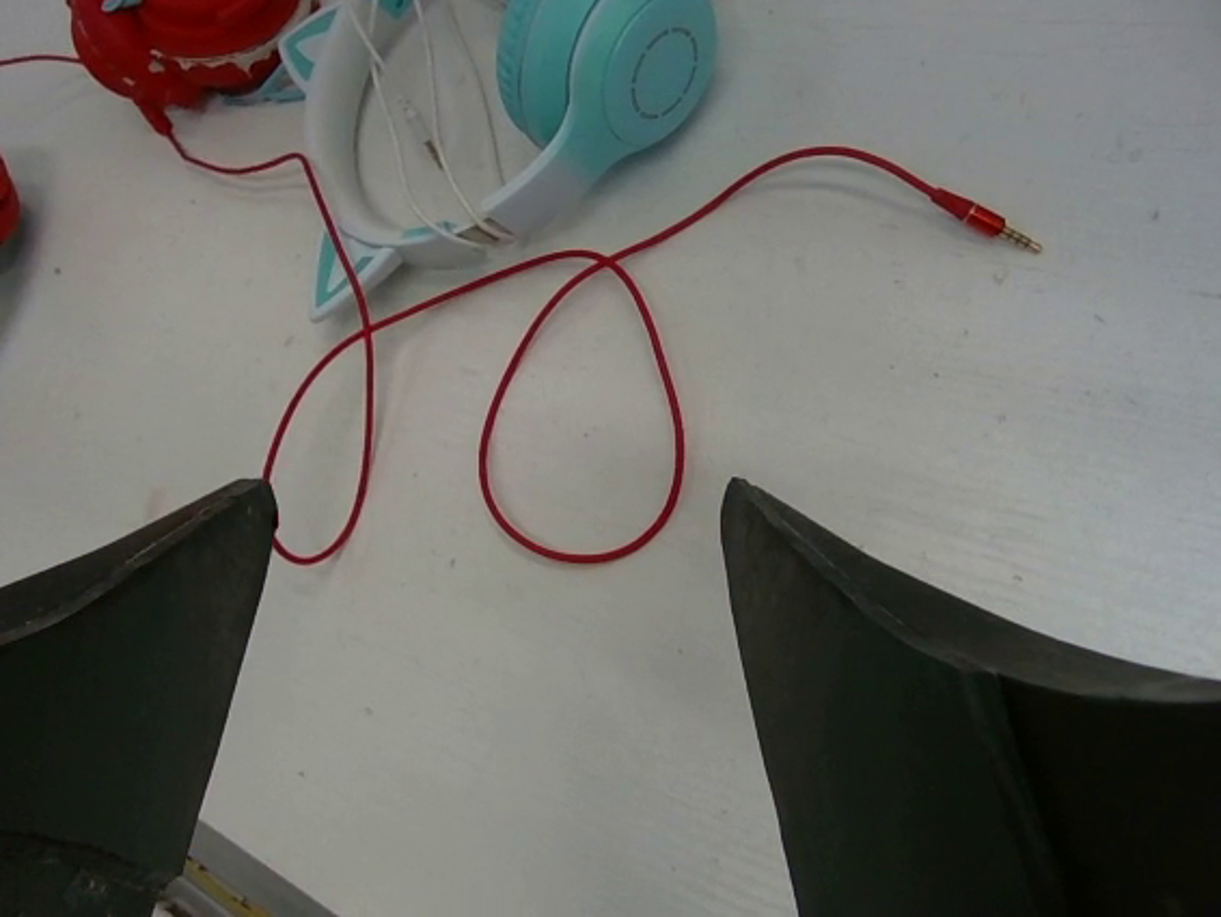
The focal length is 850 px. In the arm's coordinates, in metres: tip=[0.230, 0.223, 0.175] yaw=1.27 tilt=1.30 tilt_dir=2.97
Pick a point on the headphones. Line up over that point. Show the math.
Headphones: pixel (609, 31)
Going straight down, the gripper lands at: (717, 623)
Gap right in the picture ≈ -0.003 m
Gap up in the picture ≈ 0.189 m
Picture right, in the arm's axes = (cos(yaw), sin(yaw)) = (cos(1.27), sin(1.27)) = (0.296, 0.955)
Picture up, in the arm's axes = (-sin(yaw), cos(yaw)) = (-0.955, 0.296)
Move = gap right · picture right + gap up · picture up = -0.003 · (0.296, 0.955) + 0.189 · (-0.955, 0.296) = (-0.181, 0.053) m
Target = tip + move = (0.230, 0.223) + (-0.181, 0.053) = (0.049, 0.276) m
Distance to move = √((-0.181)² + 0.053²) = 0.189 m
Already lined up (within 0.02 m)? 0.189 ≥ 0.02, so no
